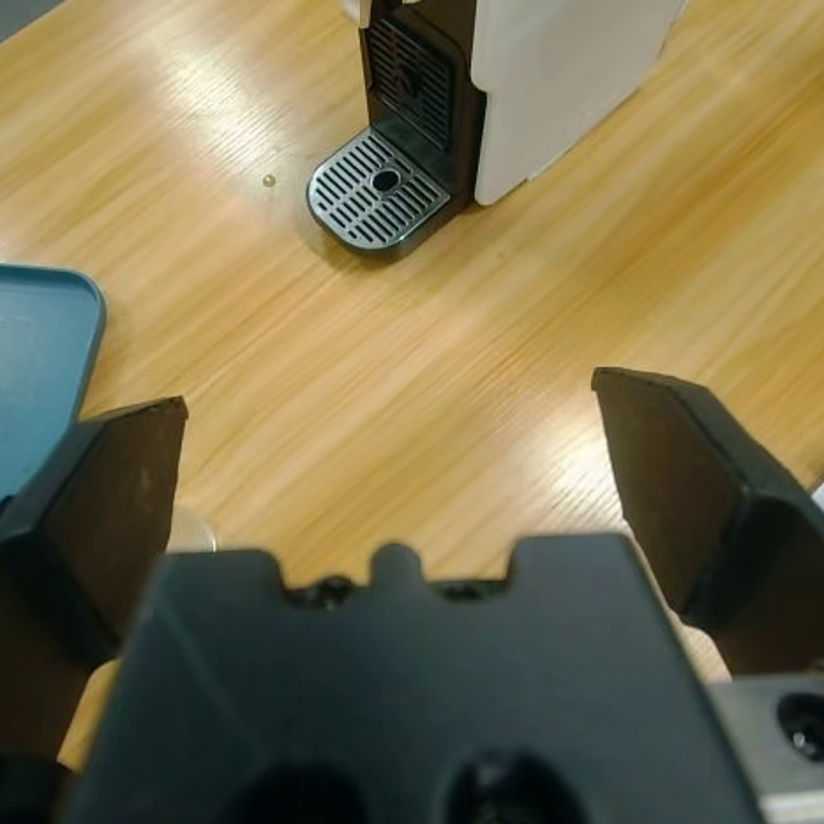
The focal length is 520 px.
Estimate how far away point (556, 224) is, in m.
0.369
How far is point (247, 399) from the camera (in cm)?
34.5
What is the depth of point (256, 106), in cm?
40.8
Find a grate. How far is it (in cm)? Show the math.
Location: (369, 194)
Endpoints: (335, 232), (408, 159)
Apparent span = sqrt((408 - 335)^2 + (232 - 159)^2) = 103 px
Physical span ≈ 7.3 cm
Distance from the camera = focal length * physical span / apparent span = 520 * 7.3 / 103 = 36.9 cm
